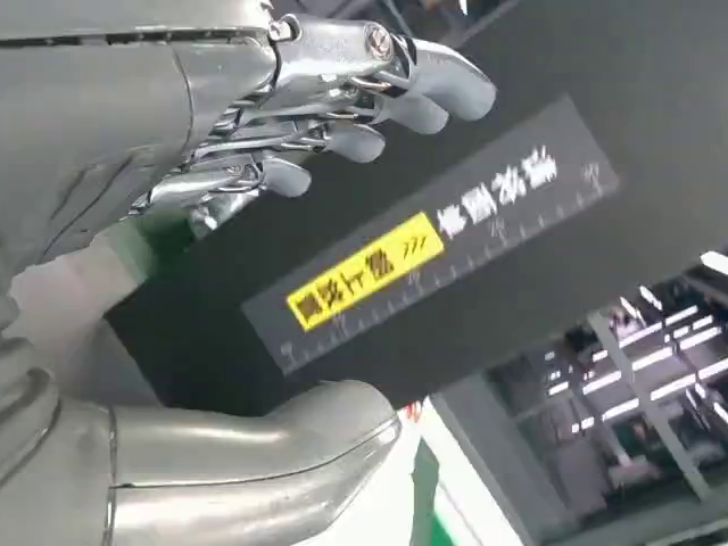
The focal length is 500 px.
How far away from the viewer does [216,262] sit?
12.48 inches

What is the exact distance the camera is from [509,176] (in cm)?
26.2

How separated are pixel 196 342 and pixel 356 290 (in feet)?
0.402

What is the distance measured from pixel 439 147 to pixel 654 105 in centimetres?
10.3

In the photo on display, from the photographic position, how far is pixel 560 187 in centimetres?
25.7

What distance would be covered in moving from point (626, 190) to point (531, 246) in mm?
52

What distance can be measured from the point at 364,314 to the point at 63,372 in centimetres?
19.0

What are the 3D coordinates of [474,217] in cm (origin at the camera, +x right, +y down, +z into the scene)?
(6.0, -3.0, 27.0)

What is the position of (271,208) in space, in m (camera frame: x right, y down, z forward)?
(-0.057, -0.039, 0.300)

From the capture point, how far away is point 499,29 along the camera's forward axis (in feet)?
0.812

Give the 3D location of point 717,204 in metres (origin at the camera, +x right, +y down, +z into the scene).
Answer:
(0.171, -0.033, 0.245)

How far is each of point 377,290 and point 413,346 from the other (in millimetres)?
40

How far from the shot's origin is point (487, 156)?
0.859 ft

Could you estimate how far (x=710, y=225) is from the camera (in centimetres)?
24.7

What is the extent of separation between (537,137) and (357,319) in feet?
0.464

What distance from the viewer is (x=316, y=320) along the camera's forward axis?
1.008 ft

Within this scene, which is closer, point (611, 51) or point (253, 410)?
point (611, 51)

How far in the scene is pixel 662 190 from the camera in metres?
0.248

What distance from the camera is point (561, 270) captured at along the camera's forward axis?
267mm
